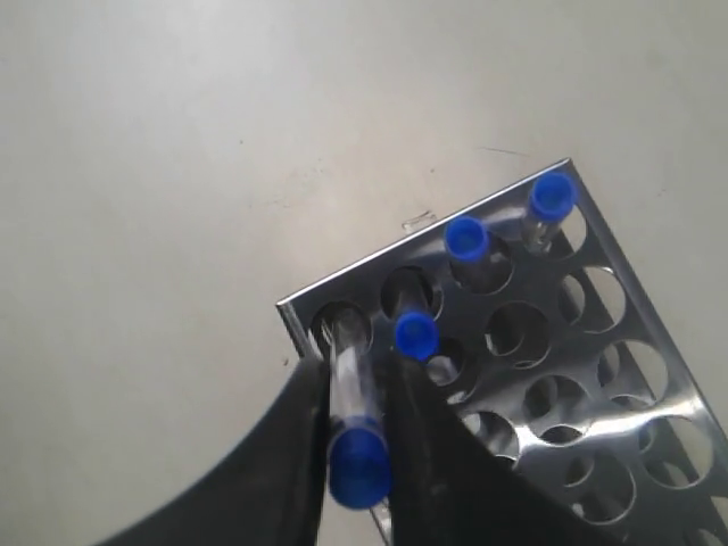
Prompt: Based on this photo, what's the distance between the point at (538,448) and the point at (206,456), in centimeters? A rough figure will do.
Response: Approximately 16 cm.

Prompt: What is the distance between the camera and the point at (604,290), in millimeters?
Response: About 184 mm from the camera.

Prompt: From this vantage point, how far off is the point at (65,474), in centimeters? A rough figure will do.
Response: Roughly 27 cm from the viewpoint.

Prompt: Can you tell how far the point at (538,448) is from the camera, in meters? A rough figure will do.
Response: I'd say 0.18 m.

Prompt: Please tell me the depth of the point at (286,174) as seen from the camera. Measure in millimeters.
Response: It's about 282 mm away.

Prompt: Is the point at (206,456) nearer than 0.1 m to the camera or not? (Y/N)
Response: N.

